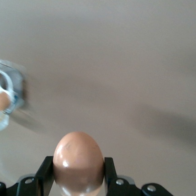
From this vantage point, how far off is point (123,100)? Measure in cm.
28.8 cm
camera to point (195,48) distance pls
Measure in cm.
21.8 cm
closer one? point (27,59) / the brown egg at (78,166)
The brown egg at (78,166)
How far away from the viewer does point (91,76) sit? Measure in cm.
29.7 cm
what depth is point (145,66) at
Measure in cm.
25.2 cm
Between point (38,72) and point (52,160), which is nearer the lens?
Point (52,160)
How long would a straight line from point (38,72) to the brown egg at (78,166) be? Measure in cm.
25.9 cm
